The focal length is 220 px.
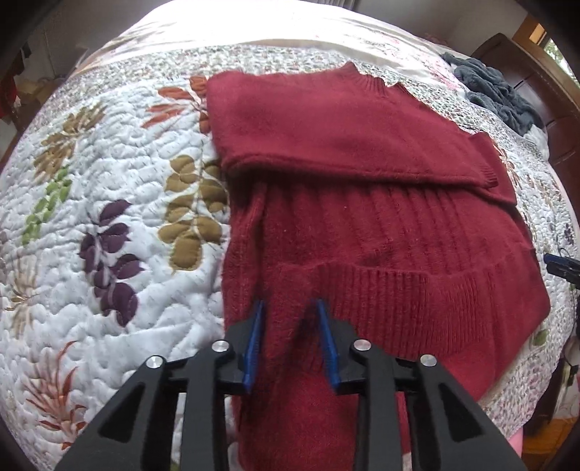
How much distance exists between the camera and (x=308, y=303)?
12.4cm

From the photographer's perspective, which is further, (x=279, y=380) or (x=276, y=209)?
(x=276, y=209)

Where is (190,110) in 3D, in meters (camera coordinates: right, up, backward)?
(-0.104, 0.143, -0.184)

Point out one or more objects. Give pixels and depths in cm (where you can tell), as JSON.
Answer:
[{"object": "dark red knitted sweater", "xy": [362, 225], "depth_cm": 15.6}, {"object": "leaf-patterned quilt", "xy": [108, 202], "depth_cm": 12.5}, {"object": "grey-blue fuzzy garment", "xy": [497, 90]}]

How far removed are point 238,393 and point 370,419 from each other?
0.044 m

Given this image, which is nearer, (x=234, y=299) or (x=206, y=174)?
(x=234, y=299)

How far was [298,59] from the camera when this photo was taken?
0.962 ft

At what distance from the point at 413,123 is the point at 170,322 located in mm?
331

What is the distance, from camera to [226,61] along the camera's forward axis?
25.5 cm

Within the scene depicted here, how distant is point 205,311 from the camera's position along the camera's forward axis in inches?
4.68

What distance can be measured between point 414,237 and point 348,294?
84 mm

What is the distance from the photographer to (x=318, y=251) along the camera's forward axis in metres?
0.141

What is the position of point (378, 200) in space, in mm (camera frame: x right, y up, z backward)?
(72, 37, -169)

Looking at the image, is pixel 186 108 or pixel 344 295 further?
pixel 186 108

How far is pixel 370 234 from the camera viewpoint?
0.504ft

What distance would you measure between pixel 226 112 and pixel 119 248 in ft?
0.478

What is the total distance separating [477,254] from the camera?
0.180m

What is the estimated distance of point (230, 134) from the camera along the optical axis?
157 millimetres
